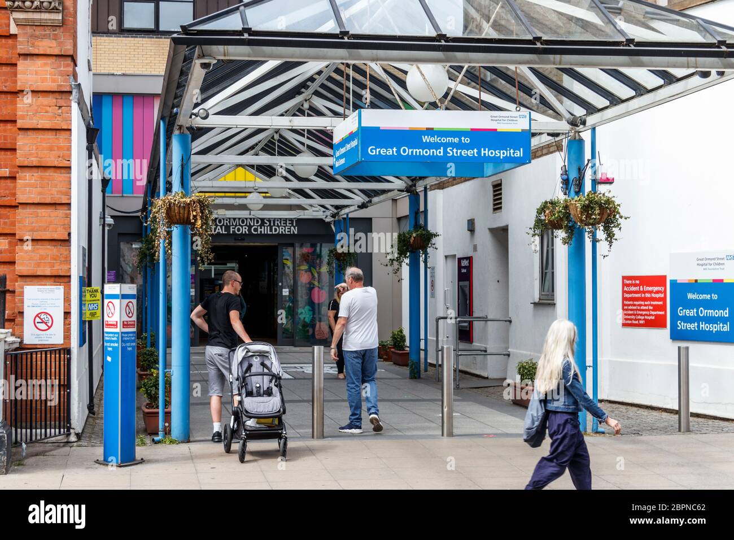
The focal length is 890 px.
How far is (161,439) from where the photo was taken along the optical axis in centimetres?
937

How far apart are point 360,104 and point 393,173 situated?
115 inches

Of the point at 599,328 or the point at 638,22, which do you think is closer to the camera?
the point at 638,22

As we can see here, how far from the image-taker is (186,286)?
9492 mm

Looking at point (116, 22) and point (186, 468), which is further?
point (116, 22)

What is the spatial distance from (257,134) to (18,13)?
278 inches

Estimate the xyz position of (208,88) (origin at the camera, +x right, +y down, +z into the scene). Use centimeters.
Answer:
(-181, -207, 1013)

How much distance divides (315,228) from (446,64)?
1651cm

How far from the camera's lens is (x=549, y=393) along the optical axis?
5.84m

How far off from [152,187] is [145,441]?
7852 millimetres

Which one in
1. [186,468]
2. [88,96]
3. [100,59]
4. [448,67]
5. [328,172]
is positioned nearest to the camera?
[186,468]

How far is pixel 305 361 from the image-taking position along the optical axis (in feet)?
65.7

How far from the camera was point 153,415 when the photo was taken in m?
9.88

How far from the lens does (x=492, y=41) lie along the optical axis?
7781 millimetres

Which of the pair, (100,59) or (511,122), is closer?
(511,122)

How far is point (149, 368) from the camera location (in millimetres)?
15156

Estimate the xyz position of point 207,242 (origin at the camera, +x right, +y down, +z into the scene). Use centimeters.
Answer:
(-170, -30, 947)

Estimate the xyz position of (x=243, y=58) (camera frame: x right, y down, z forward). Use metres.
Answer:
(-1.06, -1.81, 7.63)

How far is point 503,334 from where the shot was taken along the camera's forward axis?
632 inches

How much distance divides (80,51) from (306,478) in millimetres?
6367

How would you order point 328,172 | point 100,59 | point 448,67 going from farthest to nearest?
point 100,59
point 328,172
point 448,67

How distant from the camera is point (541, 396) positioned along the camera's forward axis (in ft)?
19.2

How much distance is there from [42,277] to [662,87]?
674 cm
